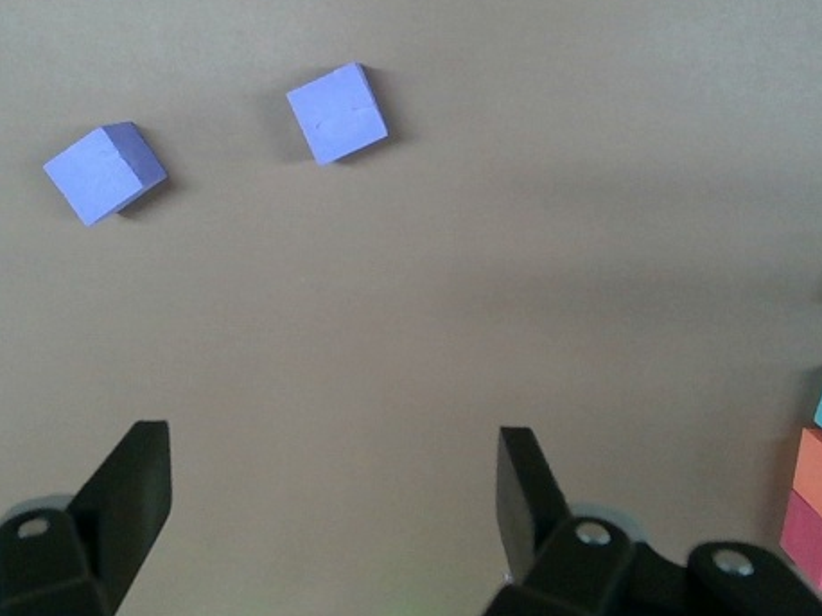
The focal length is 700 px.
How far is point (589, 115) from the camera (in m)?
0.589
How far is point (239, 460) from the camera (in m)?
0.657
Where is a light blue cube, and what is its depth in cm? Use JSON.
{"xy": [110, 166], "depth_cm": 54.9}
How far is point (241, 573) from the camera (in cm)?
68.0
